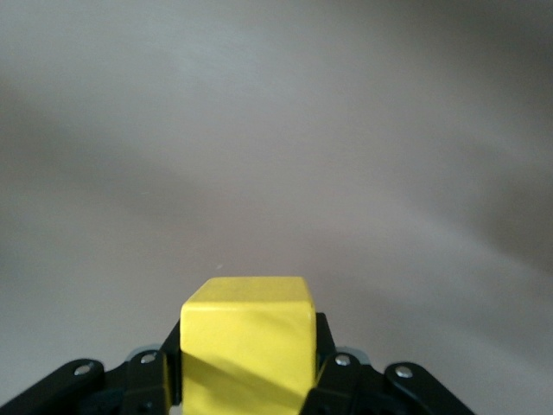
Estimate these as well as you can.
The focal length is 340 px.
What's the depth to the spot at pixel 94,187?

0.428 m

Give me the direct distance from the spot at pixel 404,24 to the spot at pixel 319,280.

0.303 m

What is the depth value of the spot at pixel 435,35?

0.353 m

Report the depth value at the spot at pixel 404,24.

0.355 m

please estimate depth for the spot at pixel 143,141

0.410 m

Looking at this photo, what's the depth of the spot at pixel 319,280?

0.412 m

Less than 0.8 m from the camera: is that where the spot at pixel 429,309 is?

yes

